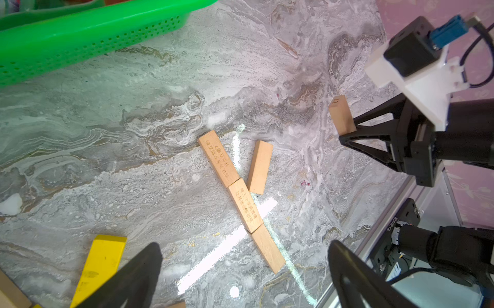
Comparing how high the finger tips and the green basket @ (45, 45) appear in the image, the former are lower.
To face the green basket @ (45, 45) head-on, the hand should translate 13 centimeters to the left and 9 centimeters up.
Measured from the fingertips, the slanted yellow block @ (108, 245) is 18 centimeters away.
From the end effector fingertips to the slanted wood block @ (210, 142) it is 16 centimeters.
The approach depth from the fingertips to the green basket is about 7 centimeters.
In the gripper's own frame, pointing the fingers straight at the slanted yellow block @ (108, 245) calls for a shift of 15 centimeters to the left and 8 centimeters down.
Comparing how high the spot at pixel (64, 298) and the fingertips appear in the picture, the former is lower.
